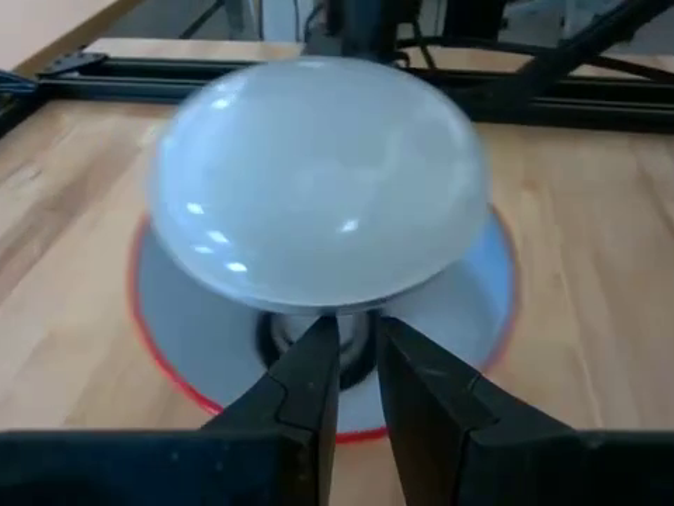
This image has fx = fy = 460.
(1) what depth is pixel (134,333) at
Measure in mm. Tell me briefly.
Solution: In this image, the depth of pixel (134,333) is roughly 282 millimetres.
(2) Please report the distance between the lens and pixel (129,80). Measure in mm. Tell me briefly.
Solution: The estimated depth of pixel (129,80) from the camera is 504 millimetres.
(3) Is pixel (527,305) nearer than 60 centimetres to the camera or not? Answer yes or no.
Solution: yes
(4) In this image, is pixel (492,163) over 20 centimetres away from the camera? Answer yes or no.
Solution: yes
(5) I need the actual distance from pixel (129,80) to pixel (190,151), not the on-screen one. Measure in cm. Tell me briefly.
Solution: Taking depth into account, pixel (129,80) and pixel (190,151) are 45 centimetres apart.
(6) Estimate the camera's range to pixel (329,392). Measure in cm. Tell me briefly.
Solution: In this image, the depth of pixel (329,392) is roughly 7 centimetres.
